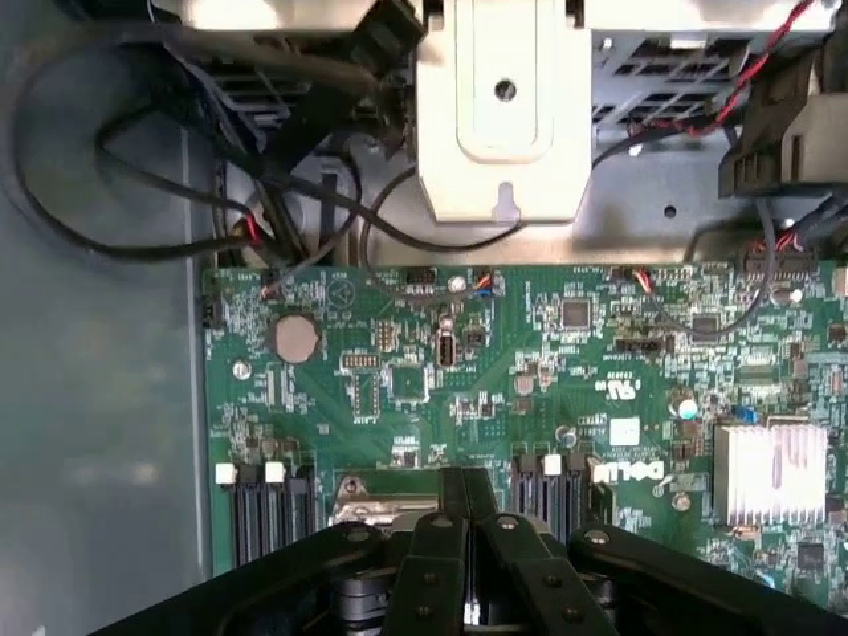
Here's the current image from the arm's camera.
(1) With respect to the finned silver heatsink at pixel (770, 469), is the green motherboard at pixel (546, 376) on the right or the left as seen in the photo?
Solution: Left.
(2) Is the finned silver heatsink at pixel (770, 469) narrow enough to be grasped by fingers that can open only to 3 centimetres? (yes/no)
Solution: No.
